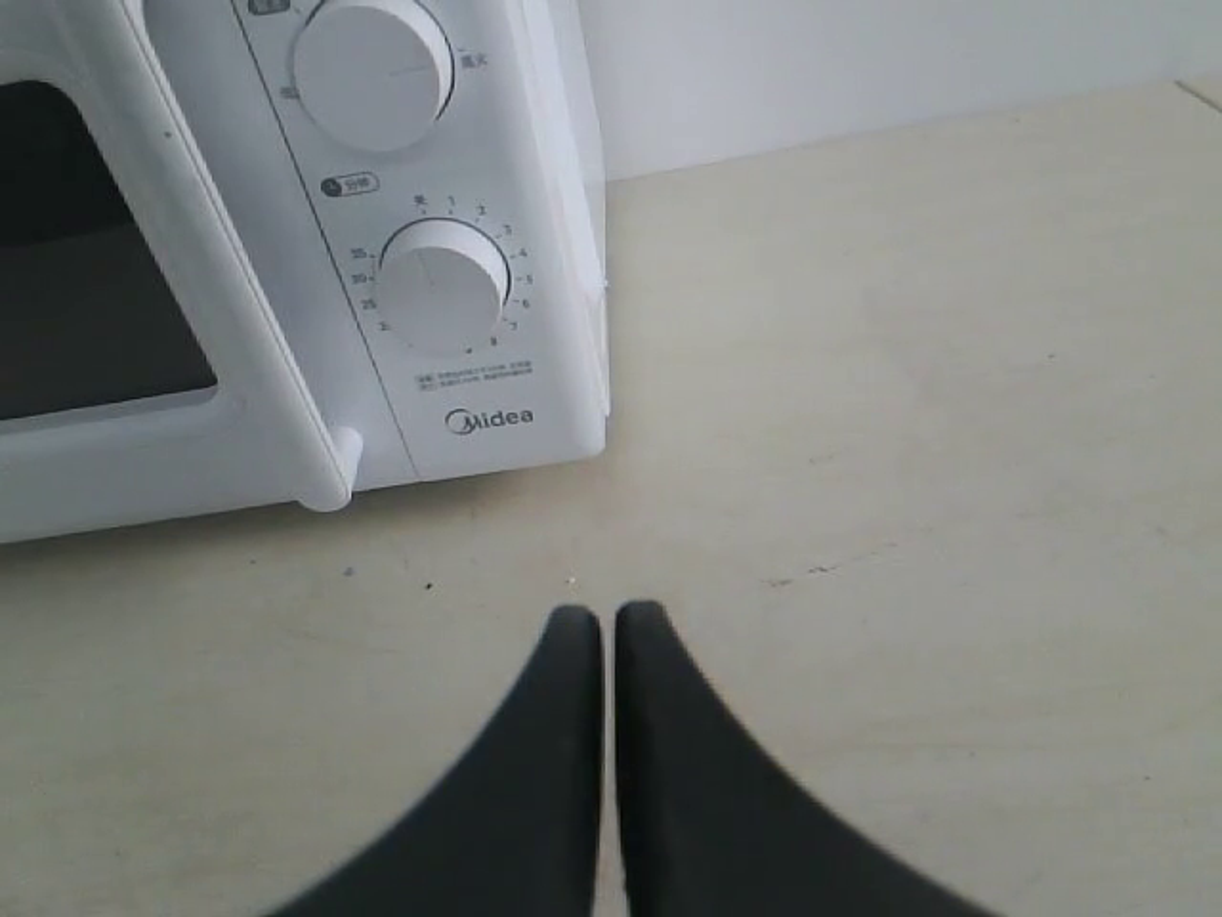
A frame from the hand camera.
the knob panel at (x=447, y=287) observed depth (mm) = 324
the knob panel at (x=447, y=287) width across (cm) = 4.6
